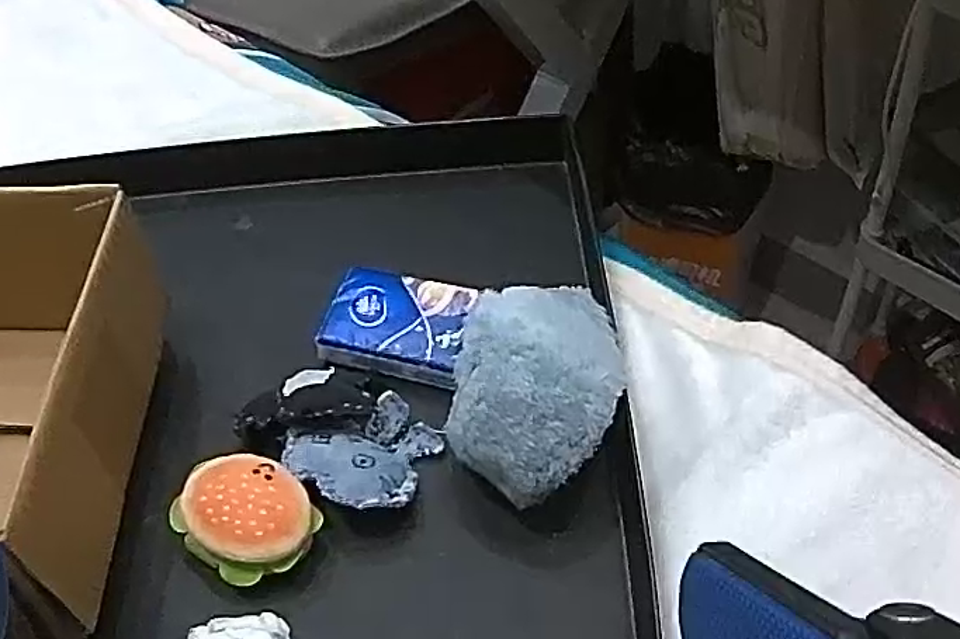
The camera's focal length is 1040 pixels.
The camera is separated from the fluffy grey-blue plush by 393 millimeters.
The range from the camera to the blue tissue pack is 487 millimeters.
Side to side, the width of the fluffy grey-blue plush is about 63 millimeters.
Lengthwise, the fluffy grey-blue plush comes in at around 89 millimeters.
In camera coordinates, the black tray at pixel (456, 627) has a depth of 397 millimeters.
